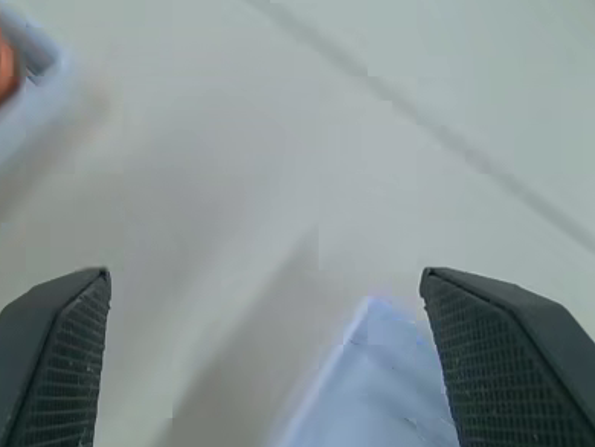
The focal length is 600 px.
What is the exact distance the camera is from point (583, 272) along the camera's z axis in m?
0.219

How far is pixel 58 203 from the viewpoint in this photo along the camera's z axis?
0.149 meters

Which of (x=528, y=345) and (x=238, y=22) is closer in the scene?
(x=528, y=345)

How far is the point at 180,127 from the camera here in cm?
18.0

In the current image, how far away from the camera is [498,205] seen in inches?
8.64

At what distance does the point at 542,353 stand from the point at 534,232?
156mm

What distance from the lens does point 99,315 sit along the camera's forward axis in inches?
3.63

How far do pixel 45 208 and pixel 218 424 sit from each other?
0.069 metres

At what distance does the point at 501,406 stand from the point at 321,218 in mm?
110

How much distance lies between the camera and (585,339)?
76 mm

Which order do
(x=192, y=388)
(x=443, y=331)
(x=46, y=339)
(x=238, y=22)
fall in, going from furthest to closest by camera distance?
(x=238, y=22), (x=192, y=388), (x=443, y=331), (x=46, y=339)

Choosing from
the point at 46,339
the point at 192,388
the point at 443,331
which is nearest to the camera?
the point at 46,339

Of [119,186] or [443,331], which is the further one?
[119,186]

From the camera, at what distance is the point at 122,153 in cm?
16.5

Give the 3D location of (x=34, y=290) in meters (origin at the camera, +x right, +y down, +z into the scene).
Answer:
(-0.037, 0.009, 0.081)

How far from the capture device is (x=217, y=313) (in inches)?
6.10

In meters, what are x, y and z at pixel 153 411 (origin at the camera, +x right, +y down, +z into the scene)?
(-0.034, 0.044, 0.136)

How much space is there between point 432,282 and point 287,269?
0.070 metres

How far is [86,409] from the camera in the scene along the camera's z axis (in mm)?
80

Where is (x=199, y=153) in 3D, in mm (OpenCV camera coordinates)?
(-29, -21, 178)

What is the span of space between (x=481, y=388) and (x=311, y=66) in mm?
155

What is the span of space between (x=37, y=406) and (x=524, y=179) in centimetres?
20.5

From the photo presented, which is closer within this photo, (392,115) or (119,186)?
(119,186)
